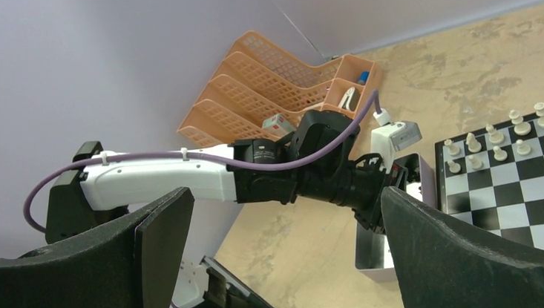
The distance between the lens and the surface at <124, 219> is 4 inches.
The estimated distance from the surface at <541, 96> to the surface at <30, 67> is 36 inches.
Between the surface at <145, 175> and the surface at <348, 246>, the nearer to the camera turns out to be the surface at <145, 175>.
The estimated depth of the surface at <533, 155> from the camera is 16 inches.
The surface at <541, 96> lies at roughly 18 inches from the camera.
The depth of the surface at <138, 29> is 31 inches.
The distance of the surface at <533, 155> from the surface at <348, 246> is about 12 inches.
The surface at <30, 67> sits 27 inches from the camera.
